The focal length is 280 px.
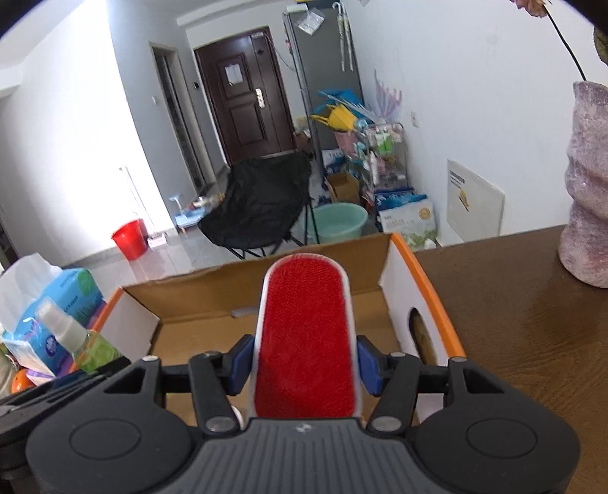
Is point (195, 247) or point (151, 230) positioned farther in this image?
point (151, 230)

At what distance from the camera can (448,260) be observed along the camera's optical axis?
321 millimetres

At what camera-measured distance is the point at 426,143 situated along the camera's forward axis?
1.25 meters

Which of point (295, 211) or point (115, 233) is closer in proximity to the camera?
point (295, 211)

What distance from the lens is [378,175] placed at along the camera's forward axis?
1.67 meters

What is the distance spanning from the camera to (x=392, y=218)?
1.39 metres

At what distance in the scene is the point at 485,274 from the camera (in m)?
0.28

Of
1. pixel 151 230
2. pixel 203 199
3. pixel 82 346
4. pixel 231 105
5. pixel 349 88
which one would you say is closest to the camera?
pixel 82 346

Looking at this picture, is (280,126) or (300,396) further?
(280,126)

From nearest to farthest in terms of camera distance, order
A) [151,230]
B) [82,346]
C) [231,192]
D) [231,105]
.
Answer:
[82,346]
[231,192]
[151,230]
[231,105]

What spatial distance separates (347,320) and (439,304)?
85 millimetres

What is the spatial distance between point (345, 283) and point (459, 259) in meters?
0.23

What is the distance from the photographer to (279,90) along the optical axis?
3528 millimetres

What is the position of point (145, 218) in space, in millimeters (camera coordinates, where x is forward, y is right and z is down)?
(2346, -1518, -526)

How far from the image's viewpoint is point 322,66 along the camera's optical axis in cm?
205.1

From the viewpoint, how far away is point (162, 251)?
2.31 m

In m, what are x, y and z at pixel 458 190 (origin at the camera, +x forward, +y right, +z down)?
(1.038, 0.650, -0.353)

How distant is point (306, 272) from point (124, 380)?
0.373ft

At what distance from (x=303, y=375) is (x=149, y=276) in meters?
2.30

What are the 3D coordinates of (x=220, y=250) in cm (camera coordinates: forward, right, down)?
(206.0, -64.2, -17.4)

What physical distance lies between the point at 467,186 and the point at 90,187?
9.819 feet

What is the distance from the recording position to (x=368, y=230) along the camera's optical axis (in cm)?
173.2

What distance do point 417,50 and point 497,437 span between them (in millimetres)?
1523
